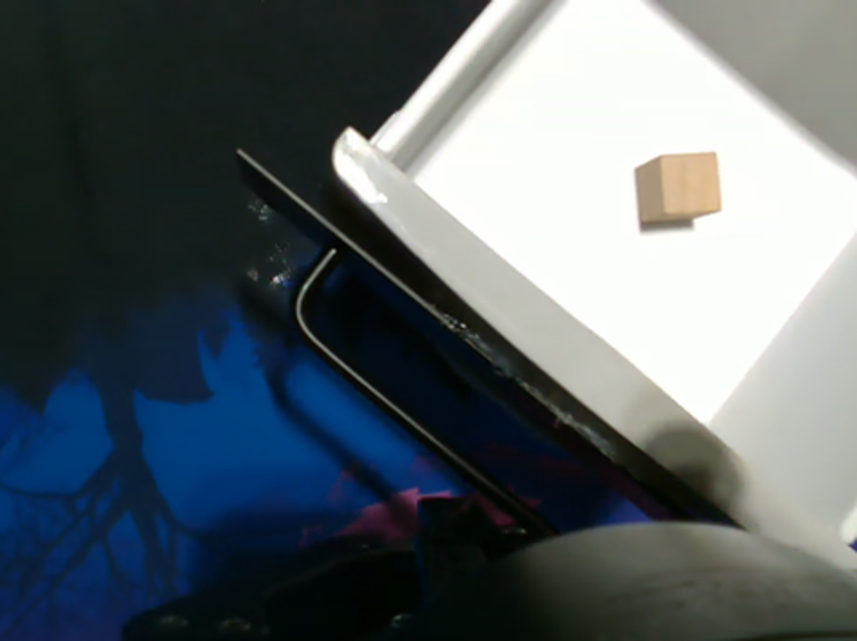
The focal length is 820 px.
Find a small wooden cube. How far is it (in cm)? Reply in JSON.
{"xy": [676, 178], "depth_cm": 26.9}
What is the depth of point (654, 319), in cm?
28.7
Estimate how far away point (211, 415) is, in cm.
37.3
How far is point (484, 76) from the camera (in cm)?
28.7
